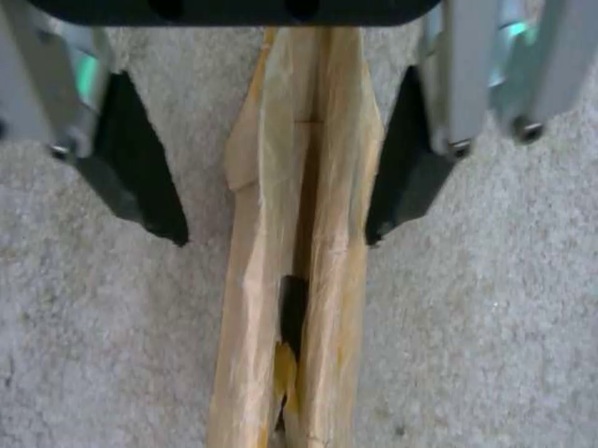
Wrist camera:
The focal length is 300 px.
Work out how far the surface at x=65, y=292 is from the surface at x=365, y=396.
15.2 centimetres.
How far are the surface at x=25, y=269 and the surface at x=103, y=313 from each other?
3.7 centimetres.
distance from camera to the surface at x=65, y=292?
14.2 centimetres.
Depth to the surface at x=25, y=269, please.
14.1 centimetres.
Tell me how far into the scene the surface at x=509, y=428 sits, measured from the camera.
16.8 centimetres.
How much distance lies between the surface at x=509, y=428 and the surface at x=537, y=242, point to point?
8.1 centimetres.
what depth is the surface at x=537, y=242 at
17.6 centimetres.
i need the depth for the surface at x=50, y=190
14.3 centimetres.
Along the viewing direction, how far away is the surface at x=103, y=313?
14.4 centimetres.
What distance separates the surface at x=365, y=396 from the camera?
15.9 centimetres.
